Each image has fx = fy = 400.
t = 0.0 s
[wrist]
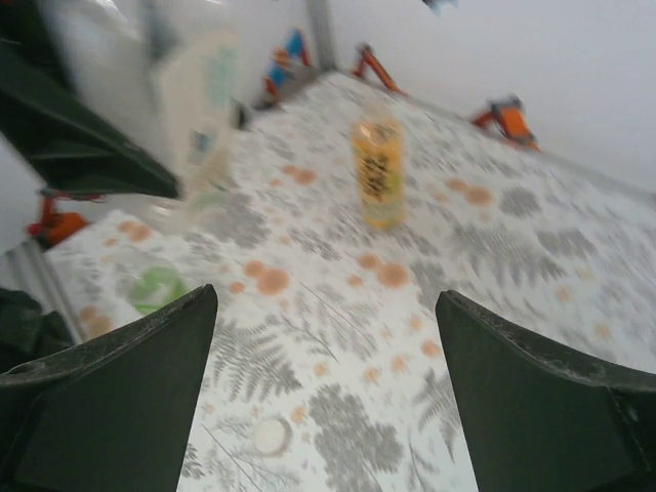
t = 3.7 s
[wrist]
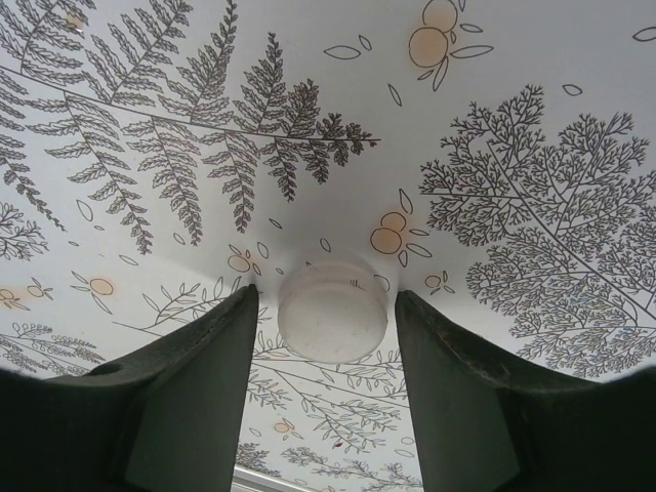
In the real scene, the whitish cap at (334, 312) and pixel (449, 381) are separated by 5.8 cm, point to point.
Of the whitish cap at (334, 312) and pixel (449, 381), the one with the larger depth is the whitish cap at (334, 312).
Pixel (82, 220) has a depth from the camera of 13.8 cm.
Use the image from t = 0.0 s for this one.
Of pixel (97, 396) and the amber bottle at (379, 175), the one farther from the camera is the amber bottle at (379, 175).
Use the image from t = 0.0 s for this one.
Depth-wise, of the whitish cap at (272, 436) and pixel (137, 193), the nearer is pixel (137, 193).
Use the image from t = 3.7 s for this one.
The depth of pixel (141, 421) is 5.6 cm.
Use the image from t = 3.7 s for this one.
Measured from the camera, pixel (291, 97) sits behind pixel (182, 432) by 4.0 cm.
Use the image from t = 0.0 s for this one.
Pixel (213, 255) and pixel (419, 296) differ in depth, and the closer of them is pixel (419, 296).
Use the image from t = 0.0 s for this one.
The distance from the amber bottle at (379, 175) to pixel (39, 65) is 38.0 cm.
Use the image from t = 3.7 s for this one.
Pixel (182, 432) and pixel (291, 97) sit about 8.6 cm from each other.
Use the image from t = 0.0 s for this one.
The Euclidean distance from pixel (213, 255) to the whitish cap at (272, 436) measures 30.2 cm.
